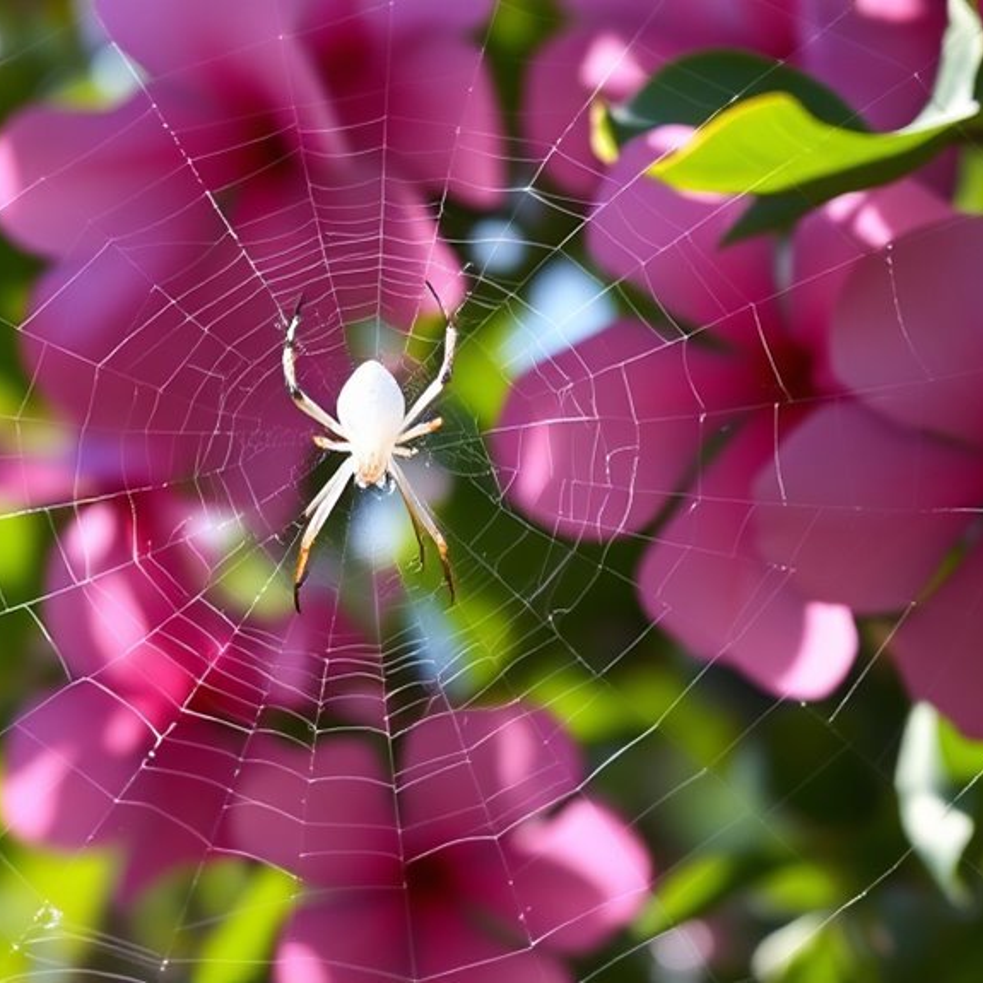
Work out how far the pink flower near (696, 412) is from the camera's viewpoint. 0.317 metres
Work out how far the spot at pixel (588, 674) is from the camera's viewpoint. 0.368 metres
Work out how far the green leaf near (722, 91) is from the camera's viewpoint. 0.298 metres
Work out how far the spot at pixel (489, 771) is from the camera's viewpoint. 0.355 metres
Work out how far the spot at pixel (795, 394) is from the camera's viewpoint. 0.310 metres
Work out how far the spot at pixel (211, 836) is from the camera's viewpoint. 0.349 metres
